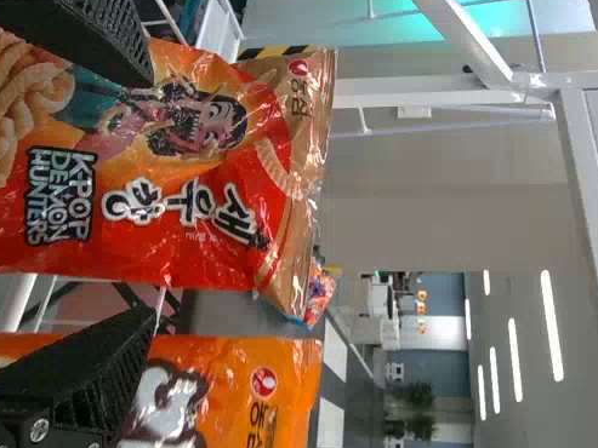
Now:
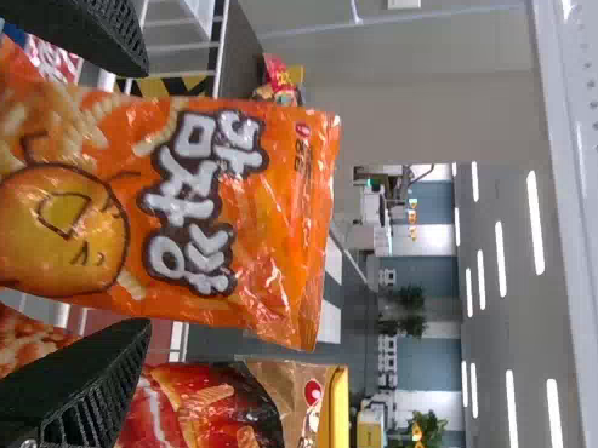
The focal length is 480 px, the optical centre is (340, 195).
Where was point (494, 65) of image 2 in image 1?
[508, 180]
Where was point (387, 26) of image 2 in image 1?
[397, 136]
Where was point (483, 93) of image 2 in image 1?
[496, 206]
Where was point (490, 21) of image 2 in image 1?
[503, 134]
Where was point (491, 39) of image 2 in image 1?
[504, 152]
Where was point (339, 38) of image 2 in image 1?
[347, 146]
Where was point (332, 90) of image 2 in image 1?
[339, 198]
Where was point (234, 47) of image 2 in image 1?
hidden
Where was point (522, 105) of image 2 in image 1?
[538, 219]
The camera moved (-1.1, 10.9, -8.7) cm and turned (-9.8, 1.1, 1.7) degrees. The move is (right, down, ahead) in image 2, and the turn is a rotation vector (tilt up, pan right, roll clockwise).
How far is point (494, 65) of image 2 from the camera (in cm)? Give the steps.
Match in image 1: (508, 180)
Lens distortion: small
Without the rotation = (508, 180) rotated by (9.8, -1.1, -1.7) degrees = (499, 92)
Shift in y = 92 - 65 = 27 px
Pixels from centre = 92 - 195 = -103 px
Depth = (focal length * move down - pixels from centre * move ahead) / shift = (480 * 10.9 - (-103) * (-8.7)) / 27 = (5232 - 896.1) / 27 = 4335.9 / 27 = 160.6 cm
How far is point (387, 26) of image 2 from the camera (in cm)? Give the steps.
Match in image 1: (397, 136)
Lens distortion: small
Without the rotation = (397, 136) rotated by (9.8, -1.1, -1.7) degrees = (387, 49)
Shift in y = 49 - 26 = 23 px
Pixels from centre = 49 - 195 = -146 px
Depth = (focal length * move down - pixels from centre * move ahead) / shift = (480 * 10.9 - (-146) * (-8.7)) / 23 = (5232 - 1270.2) / 23 = 3961.8 / 23 = 172.3 cm
